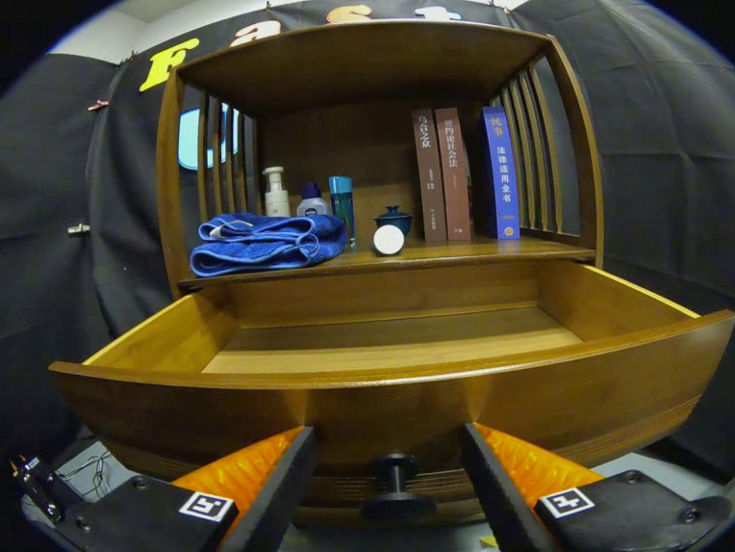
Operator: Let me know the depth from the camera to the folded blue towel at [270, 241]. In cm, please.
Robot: 35.4 centimetres
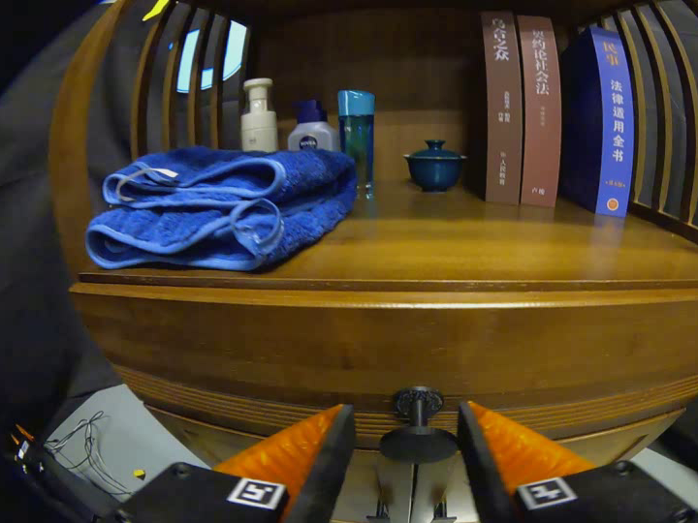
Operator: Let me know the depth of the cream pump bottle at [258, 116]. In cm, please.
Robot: 32.8 centimetres
